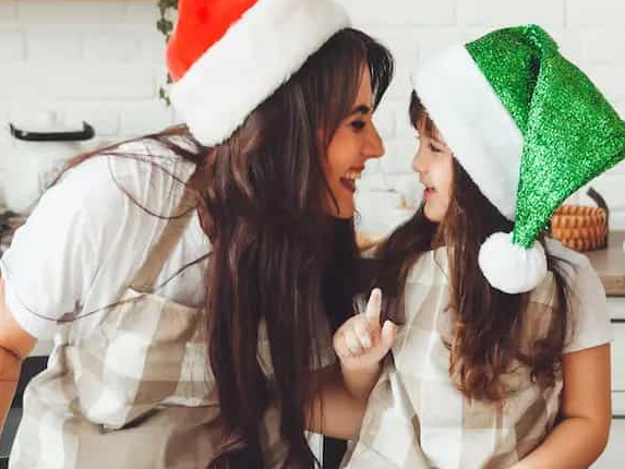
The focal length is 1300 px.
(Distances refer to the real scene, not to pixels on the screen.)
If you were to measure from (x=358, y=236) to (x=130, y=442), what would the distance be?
1116 mm

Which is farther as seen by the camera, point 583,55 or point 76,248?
point 583,55

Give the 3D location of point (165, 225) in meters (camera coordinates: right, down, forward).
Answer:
(-0.20, -0.01, 1.78)

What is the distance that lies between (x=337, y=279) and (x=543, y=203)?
393 millimetres

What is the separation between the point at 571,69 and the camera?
5.22 ft

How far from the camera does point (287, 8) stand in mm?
1745

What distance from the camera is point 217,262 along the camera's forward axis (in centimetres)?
173

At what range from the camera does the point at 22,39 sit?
332cm

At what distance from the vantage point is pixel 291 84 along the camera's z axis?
1772mm

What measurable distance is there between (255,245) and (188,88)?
237mm

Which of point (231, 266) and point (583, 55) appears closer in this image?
point (231, 266)

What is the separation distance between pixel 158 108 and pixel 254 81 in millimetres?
1629

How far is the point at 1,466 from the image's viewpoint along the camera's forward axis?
6.20ft

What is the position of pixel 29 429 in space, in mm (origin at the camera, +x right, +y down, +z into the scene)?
(-382, 264, 1780)

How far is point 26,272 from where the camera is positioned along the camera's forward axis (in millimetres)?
1745

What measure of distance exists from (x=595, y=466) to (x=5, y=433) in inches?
49.3

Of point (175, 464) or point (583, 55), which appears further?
point (583, 55)

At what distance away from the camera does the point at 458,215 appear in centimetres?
174

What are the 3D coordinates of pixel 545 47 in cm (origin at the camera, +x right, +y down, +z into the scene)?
(30, -24, 164)

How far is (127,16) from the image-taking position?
3.32 m

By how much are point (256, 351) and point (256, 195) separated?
0.21 metres
